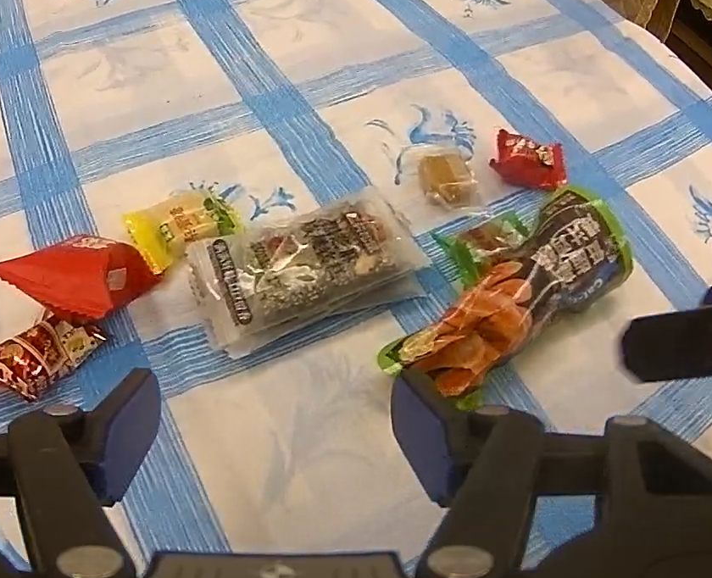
Q: Please tell me whether the surface at x=559, y=273 or the tabletop seen at x=292, y=48 is farther from the camera.
A: the tabletop seen at x=292, y=48
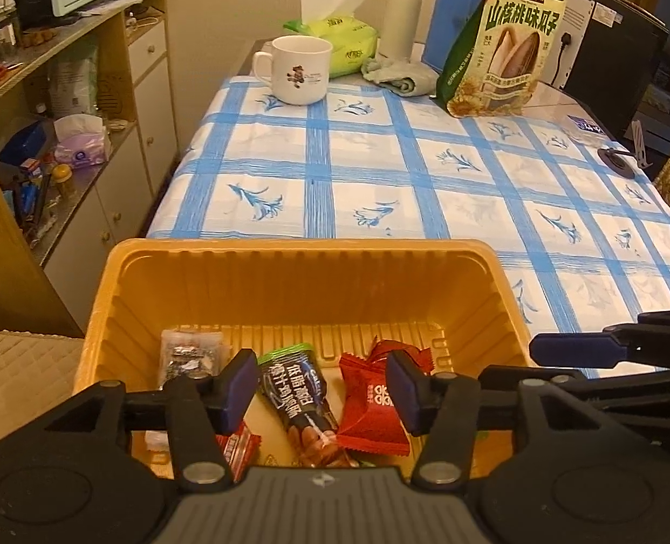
Q: Please tell me whether the surface at x=567, y=31 or the orange tray seen at x=300, y=253 is farther from the camera.
A: the surface at x=567, y=31
